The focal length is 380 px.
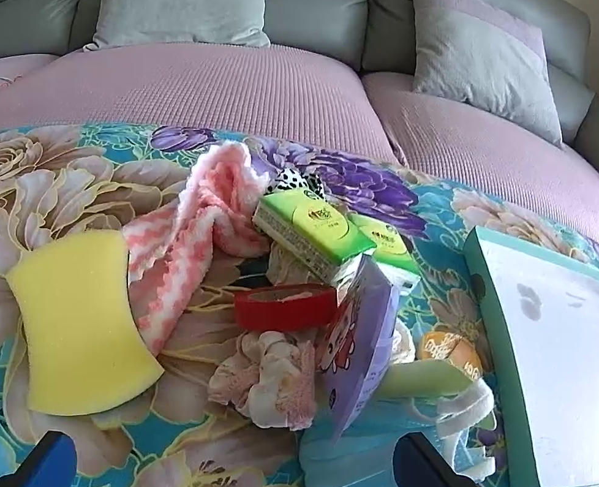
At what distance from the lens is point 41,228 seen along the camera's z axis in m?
0.26

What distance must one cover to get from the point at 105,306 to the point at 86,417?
0.07 m

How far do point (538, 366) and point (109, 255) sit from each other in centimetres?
32.2

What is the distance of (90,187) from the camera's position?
11.88 inches

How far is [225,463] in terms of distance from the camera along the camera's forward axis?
0.546 feet

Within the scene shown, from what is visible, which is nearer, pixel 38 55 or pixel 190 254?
pixel 190 254

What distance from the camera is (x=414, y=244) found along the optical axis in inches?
13.00

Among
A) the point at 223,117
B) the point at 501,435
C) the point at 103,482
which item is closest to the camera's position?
the point at 103,482

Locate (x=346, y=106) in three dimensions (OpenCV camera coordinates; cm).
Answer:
(7.9, -21.9, 56.9)

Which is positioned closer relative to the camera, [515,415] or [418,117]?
[515,415]

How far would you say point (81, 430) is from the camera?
0.526ft

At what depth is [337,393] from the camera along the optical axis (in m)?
0.13

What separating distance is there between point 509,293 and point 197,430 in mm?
289

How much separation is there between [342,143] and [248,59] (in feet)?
0.97

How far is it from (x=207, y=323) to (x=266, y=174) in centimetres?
11.4

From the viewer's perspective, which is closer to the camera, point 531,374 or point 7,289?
point 7,289

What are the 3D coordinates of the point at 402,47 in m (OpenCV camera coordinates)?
(0.281, -0.518, 0.864)

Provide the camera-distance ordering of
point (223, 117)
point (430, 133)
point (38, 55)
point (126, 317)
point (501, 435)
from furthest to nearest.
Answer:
point (38, 55) > point (430, 133) > point (223, 117) > point (501, 435) > point (126, 317)

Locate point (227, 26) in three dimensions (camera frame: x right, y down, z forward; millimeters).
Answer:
(-126, -477, 706)

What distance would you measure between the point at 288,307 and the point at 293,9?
34.72 inches

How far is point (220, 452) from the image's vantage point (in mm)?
170

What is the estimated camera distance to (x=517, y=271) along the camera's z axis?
334mm

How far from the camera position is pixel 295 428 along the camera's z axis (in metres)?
0.14
